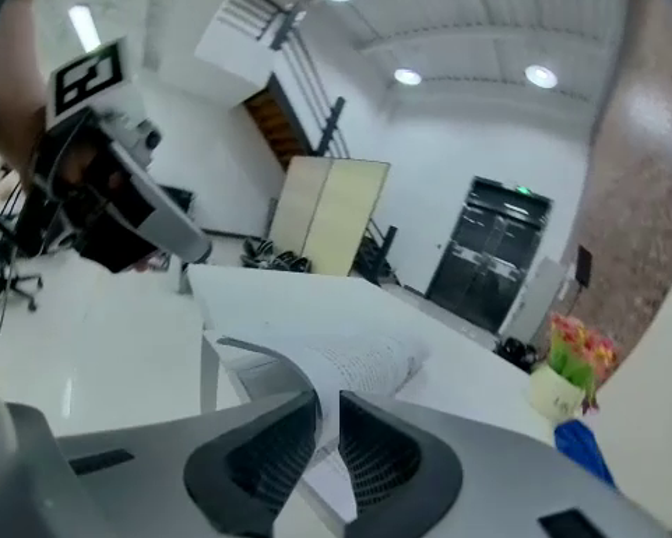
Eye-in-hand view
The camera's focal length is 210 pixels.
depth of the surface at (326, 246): 2.86 metres
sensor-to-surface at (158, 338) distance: 1.04 metres
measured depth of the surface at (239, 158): 3.86 metres
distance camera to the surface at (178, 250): 0.13 metres
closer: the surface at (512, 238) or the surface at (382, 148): The surface at (512, 238)
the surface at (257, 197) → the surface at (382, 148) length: 4.00 metres
